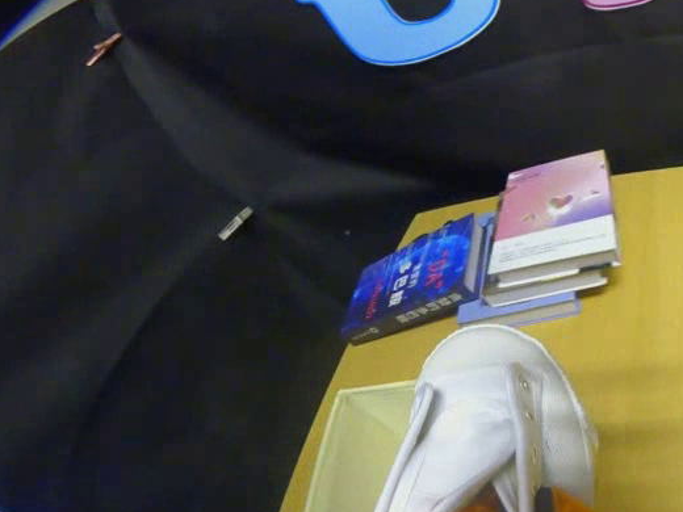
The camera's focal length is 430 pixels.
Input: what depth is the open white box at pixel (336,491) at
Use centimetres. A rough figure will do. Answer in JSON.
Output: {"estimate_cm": 35}
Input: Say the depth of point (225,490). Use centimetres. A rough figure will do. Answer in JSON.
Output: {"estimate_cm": 92}
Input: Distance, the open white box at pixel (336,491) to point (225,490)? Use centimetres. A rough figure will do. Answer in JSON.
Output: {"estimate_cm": 76}
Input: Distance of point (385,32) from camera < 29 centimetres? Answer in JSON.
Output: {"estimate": false}
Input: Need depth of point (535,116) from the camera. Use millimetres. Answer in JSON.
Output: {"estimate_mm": 667}
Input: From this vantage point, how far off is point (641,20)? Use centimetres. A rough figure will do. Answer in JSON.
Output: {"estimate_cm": 45}
